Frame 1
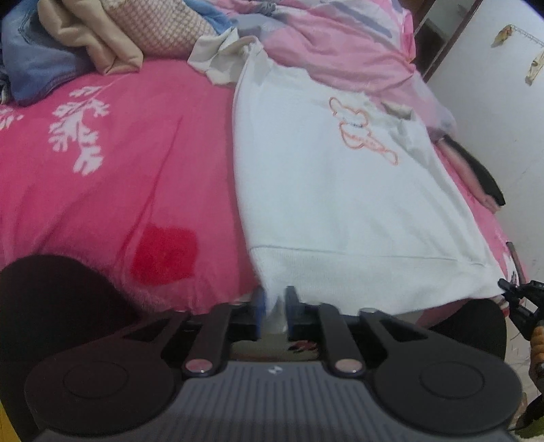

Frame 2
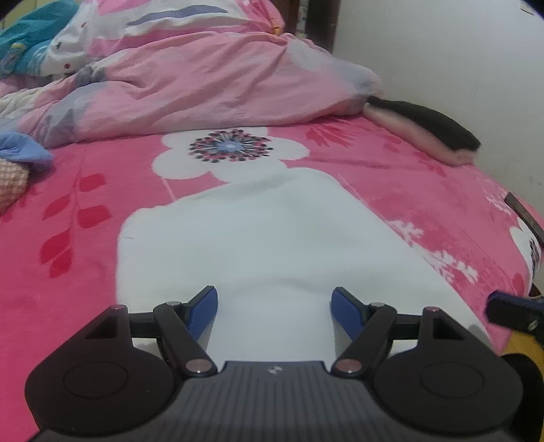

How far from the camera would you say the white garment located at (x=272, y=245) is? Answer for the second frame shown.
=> 7.4 inches
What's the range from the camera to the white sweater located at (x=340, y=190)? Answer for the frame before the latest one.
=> 11.0 inches
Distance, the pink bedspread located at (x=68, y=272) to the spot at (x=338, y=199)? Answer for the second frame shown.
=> 10.8 inches
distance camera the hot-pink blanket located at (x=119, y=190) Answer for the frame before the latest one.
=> 6.7 inches
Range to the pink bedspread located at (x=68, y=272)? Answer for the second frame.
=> 7.3 inches
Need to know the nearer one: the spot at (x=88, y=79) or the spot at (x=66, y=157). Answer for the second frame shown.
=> The spot at (x=66, y=157)
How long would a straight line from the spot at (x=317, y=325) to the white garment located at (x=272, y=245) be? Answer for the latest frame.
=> 2.8 inches
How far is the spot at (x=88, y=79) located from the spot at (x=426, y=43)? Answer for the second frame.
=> 63.7 inches
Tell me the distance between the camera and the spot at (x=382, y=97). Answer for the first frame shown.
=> 23.8 inches
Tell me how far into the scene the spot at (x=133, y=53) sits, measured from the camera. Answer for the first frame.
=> 10.7 inches
